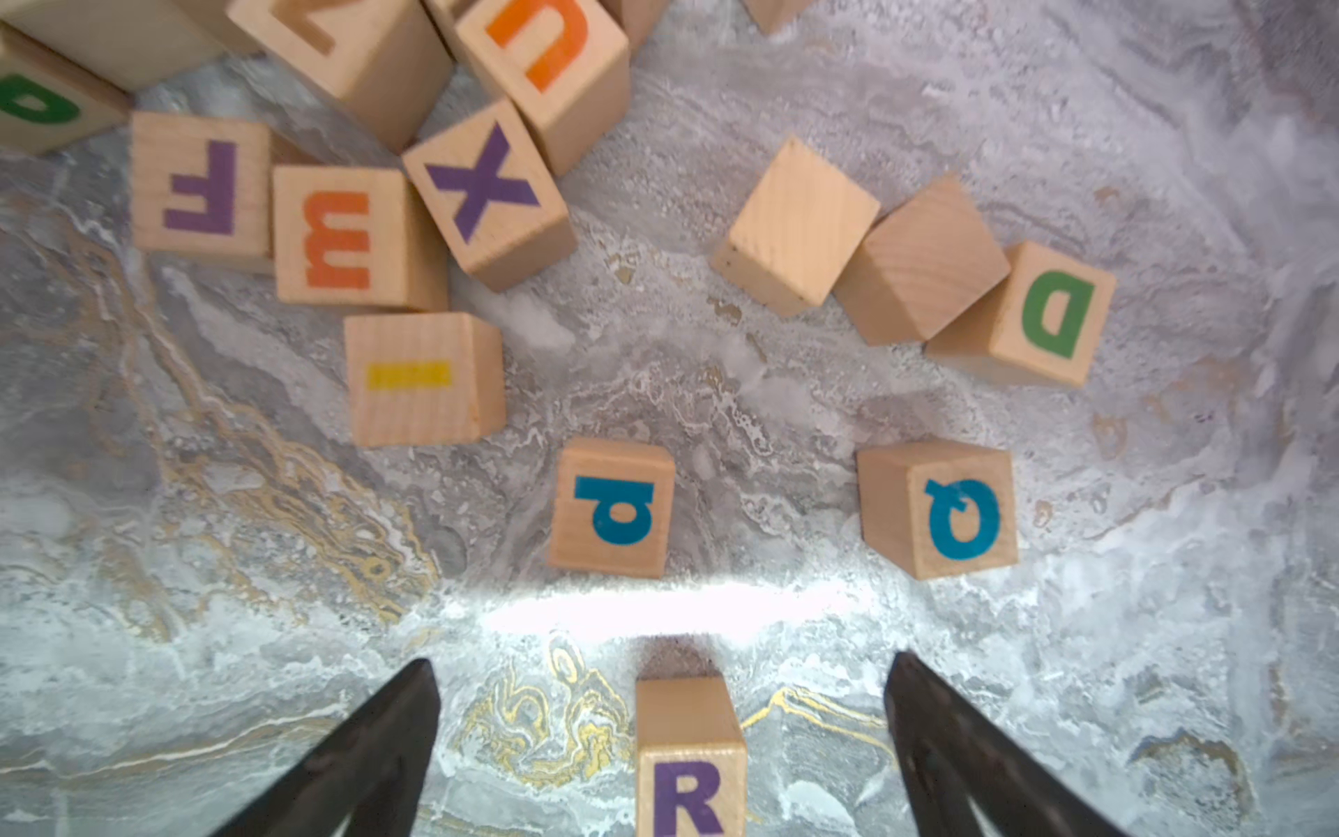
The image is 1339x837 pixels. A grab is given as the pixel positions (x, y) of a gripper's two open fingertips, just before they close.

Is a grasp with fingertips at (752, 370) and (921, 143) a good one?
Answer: Yes

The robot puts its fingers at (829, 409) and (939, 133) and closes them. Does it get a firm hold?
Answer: Yes

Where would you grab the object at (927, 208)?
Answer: [[856, 379], [913, 166]]

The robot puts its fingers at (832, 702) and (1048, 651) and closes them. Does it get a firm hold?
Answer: No

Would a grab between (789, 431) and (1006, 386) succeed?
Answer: No

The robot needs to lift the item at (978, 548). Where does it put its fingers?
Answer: [[803, 511], [1016, 455]]

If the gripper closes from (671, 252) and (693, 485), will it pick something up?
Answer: No

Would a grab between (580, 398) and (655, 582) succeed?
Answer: Yes

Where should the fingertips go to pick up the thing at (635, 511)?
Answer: [[525, 489], [699, 499]]

